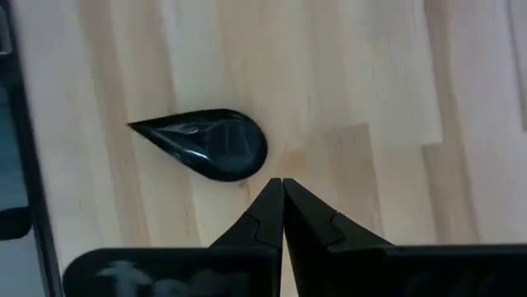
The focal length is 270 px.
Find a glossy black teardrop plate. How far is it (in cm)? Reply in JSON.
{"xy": [212, 139], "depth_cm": 18.2}
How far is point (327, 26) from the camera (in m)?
0.179
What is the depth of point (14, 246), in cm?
24.5
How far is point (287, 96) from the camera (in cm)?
18.7
